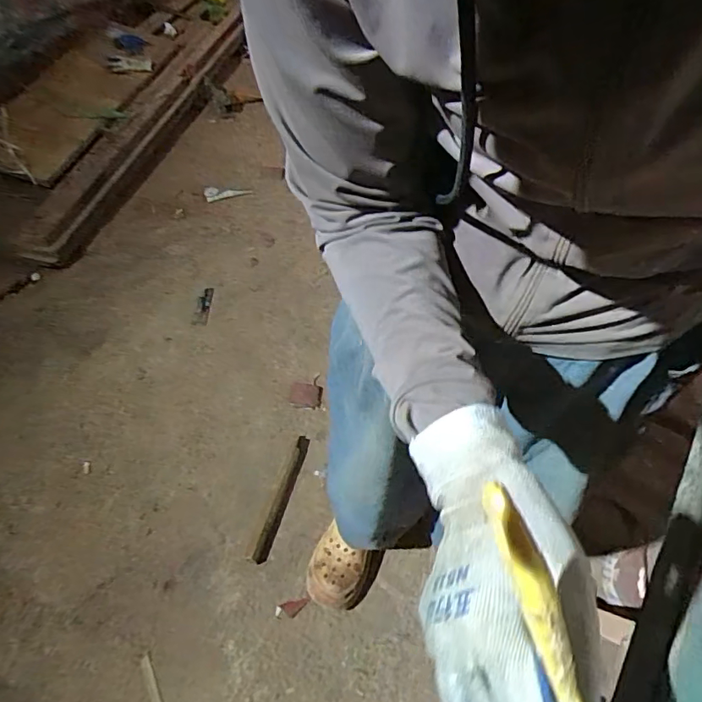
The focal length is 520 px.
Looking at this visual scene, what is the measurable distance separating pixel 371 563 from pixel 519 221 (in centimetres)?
92.3

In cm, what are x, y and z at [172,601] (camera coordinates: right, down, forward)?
(-36.3, 51.1, 106.3)

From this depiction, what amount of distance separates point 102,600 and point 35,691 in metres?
0.173

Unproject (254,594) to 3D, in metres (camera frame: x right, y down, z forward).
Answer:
(-0.199, 0.499, 1.070)

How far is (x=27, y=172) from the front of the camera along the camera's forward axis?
2.121 metres

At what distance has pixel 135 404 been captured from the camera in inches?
52.36

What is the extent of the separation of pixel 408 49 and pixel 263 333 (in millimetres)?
1353

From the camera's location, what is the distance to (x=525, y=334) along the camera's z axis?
388 mm

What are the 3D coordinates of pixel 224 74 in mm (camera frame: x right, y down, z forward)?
(-608, -1332, 2508)

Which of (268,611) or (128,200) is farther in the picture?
(128,200)

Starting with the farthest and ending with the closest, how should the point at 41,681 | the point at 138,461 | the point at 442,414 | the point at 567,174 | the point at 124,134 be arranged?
the point at 124,134 > the point at 138,461 > the point at 41,681 > the point at 442,414 > the point at 567,174

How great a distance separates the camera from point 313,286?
169.3cm

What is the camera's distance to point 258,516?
1.160 m

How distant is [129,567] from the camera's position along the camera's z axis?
109.8cm

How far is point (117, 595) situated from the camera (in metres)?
1.055

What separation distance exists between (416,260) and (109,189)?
82.66 inches

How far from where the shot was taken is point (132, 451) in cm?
128.5

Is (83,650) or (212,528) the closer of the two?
(83,650)

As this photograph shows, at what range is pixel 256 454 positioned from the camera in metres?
1.291

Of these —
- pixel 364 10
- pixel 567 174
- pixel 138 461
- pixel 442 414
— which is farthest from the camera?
pixel 138 461

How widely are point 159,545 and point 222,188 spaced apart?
4.751 feet

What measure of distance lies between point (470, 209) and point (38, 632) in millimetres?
1150
